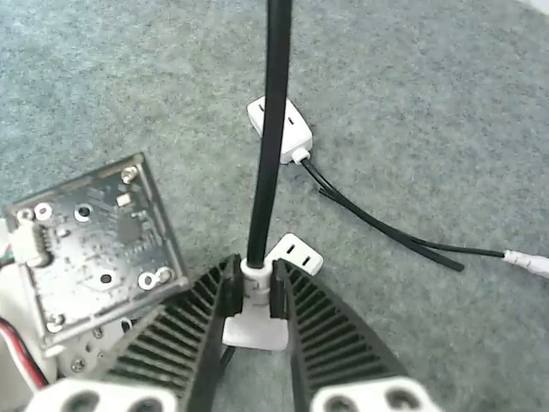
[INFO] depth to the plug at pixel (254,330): 13.7 centimetres
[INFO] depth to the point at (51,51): 32.3 centimetres
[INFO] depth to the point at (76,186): 10.0 centimetres
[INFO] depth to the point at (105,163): 28.4 centimetres
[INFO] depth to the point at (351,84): 31.3 centimetres
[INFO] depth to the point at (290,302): 10.8 centimetres
